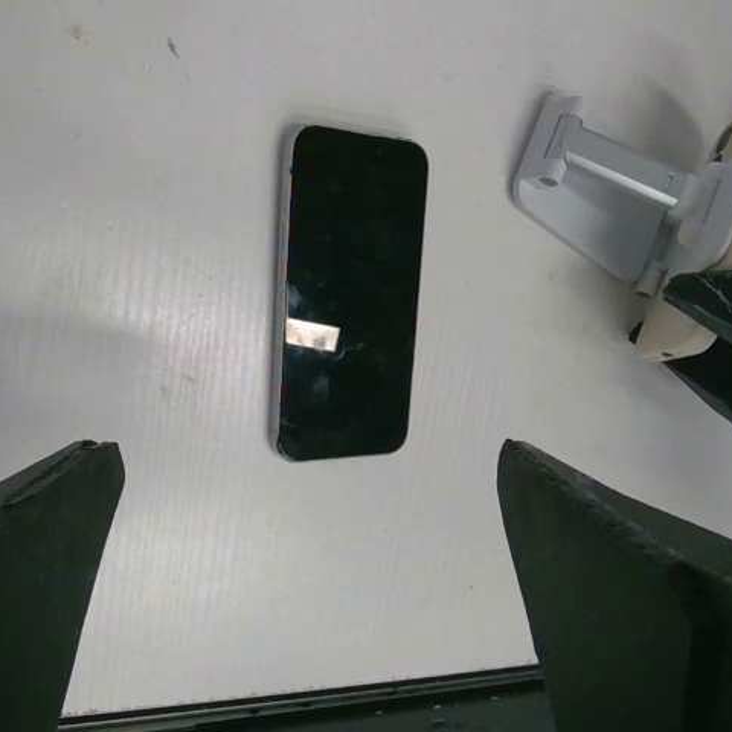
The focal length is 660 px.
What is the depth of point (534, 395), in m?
0.367
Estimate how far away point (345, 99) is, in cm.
29.0
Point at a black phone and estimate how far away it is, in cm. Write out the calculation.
Position in the image: (349, 290)
Opposite edges: (334, 457), (357, 133)
Apparent span = √((357 - 334)² + (457 - 133)²) = 325 px
True span ≈ 14.3 cm
Distance from the camera = focal length · true span / apparent span = 660 · 14.3 / 325 = 29.0 cm
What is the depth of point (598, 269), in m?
0.377
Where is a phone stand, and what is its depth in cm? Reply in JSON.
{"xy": [610, 163], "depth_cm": 32.5}
